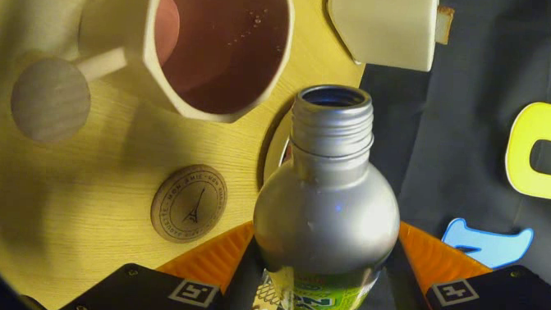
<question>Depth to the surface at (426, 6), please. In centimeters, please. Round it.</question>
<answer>27 centimeters</answer>
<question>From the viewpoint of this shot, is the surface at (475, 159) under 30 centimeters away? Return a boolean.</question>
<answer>false</answer>
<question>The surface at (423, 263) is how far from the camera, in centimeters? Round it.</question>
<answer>9 centimeters</answer>
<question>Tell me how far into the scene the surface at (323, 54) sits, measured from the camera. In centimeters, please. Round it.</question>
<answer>41 centimeters</answer>
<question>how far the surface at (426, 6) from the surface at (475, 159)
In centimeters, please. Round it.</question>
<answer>48 centimeters</answer>
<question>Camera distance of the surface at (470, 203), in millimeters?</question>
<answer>549 millimeters</answer>
